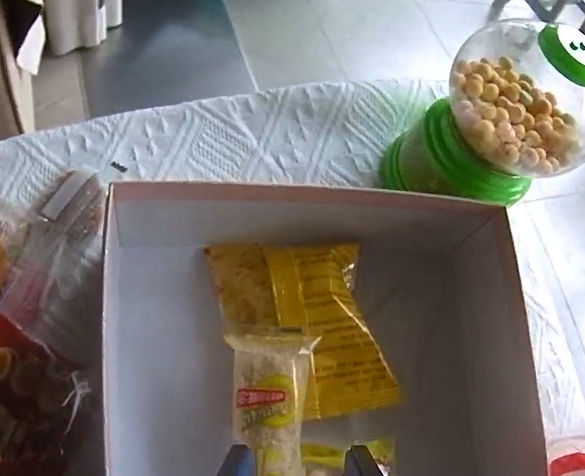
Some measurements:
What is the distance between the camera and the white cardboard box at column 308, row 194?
approximately 25.6cm
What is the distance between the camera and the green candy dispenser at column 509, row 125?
approximately 26.2cm
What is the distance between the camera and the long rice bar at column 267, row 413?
approximately 23.2cm
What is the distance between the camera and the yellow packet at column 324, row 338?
approximately 26.0cm
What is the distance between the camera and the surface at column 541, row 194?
approximately 115.9cm
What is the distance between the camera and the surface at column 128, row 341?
approximately 26.7cm
